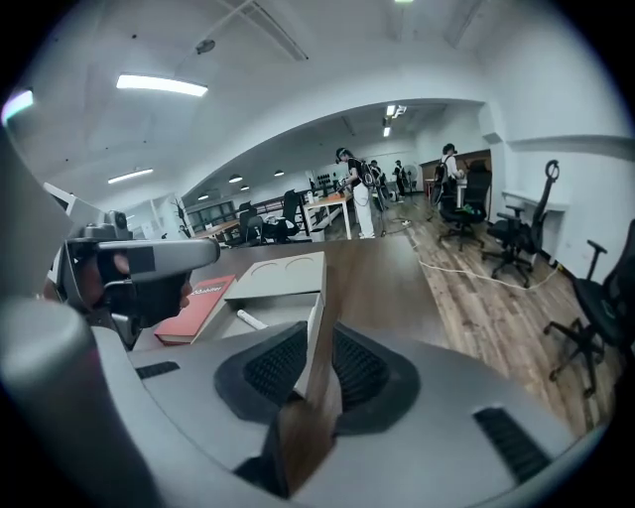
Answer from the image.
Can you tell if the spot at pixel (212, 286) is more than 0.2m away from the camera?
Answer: Yes
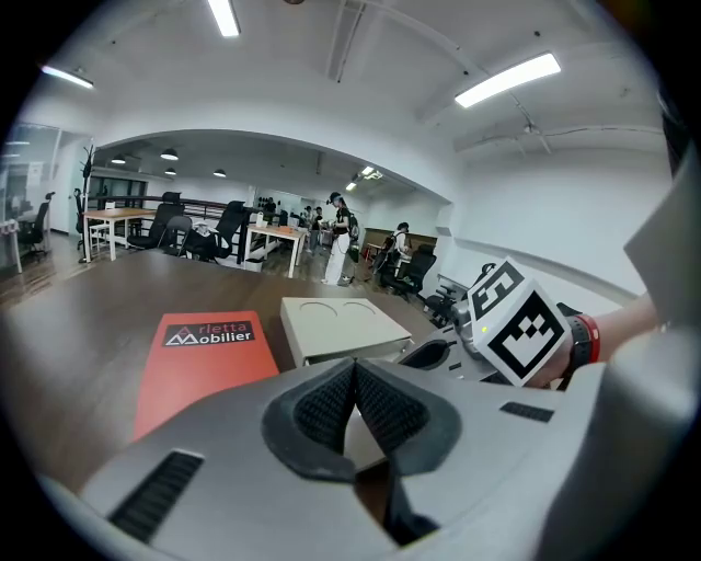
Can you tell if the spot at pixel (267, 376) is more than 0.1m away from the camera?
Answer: Yes
